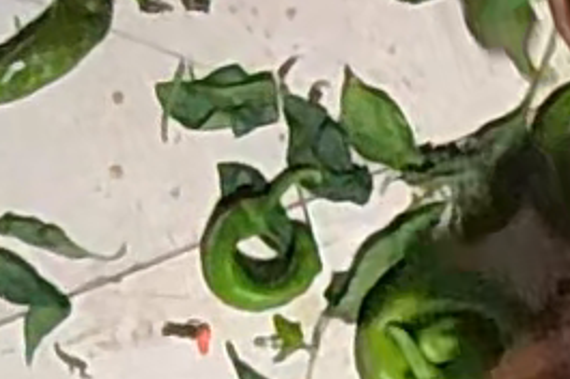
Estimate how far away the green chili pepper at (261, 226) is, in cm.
42.1
